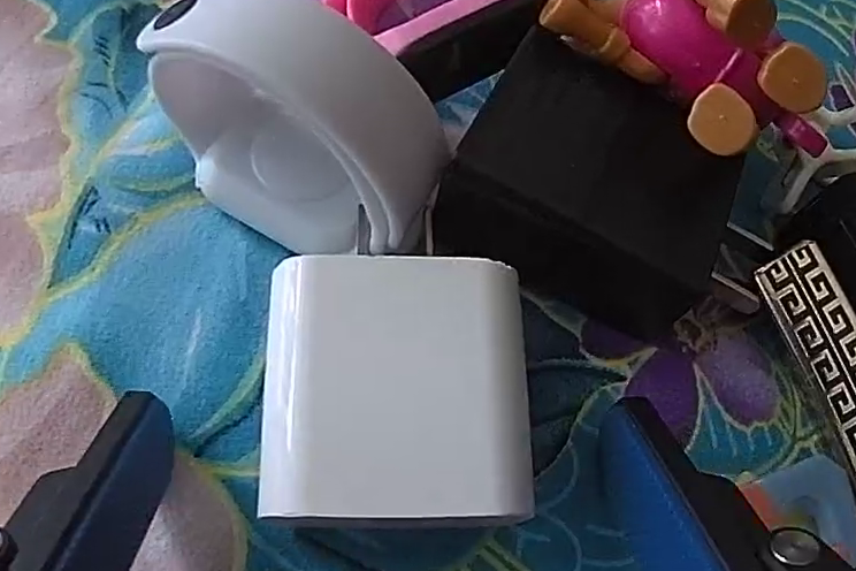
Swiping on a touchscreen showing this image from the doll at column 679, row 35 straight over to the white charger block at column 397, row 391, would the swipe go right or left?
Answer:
left
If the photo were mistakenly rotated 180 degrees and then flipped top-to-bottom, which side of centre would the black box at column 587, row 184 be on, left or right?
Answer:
left
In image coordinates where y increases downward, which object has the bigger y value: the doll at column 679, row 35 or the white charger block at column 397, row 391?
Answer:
the white charger block
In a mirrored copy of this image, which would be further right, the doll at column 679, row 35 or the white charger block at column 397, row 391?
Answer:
the white charger block
